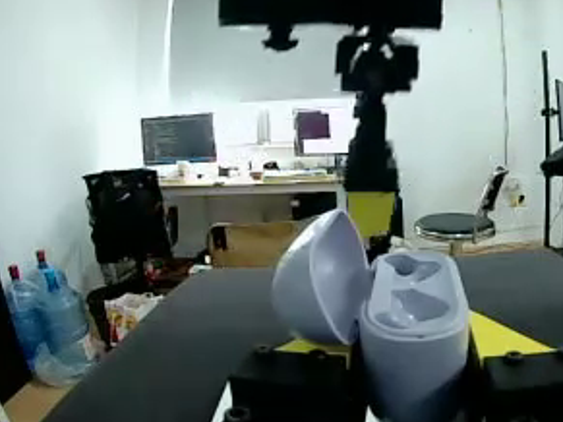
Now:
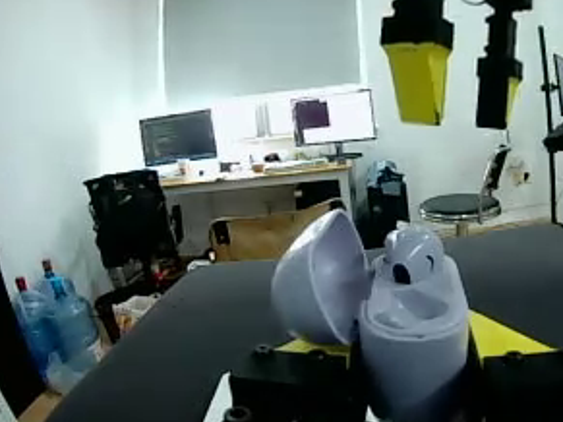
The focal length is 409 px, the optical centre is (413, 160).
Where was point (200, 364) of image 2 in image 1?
[201, 365]
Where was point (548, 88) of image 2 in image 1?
[548, 112]
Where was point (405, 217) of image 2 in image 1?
[399, 233]
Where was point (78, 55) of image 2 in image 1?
[84, 48]
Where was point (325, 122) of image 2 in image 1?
[326, 134]
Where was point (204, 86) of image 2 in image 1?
[207, 89]
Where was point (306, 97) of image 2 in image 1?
[308, 108]
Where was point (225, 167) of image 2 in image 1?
[223, 172]
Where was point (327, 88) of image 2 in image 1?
[330, 99]
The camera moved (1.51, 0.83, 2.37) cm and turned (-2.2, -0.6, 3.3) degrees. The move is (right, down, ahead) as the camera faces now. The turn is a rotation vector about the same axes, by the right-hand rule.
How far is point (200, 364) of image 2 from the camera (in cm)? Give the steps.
Match in image 1: (201, 365)
Lens distortion: too large to triangulate
Depth ≈ 34.7 cm
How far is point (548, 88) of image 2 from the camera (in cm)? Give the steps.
Match in image 1: (548, 112)
Lens distortion: too large to triangulate
Depth ≈ 238.7 cm
